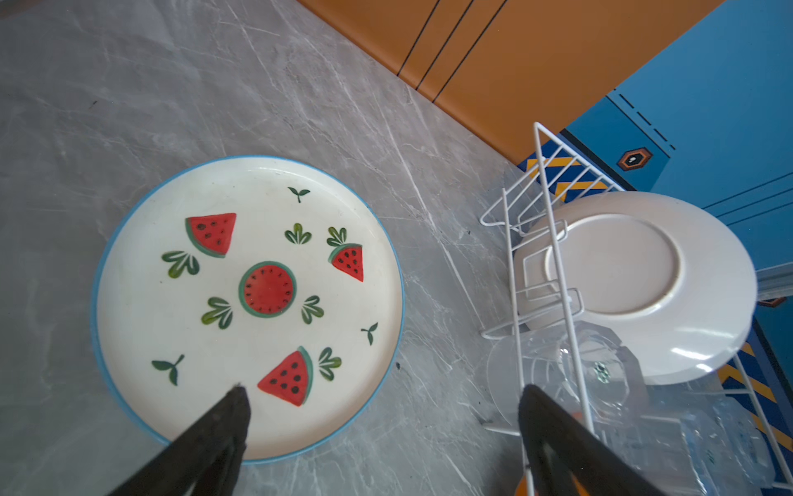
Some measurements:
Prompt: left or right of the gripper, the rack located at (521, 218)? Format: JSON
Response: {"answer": "right"}

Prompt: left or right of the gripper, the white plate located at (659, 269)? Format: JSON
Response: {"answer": "right"}

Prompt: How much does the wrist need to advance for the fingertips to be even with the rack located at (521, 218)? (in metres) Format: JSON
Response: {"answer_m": 0.346}

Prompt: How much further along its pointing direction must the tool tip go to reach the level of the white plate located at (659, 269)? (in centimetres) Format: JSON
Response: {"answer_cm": 16.0}

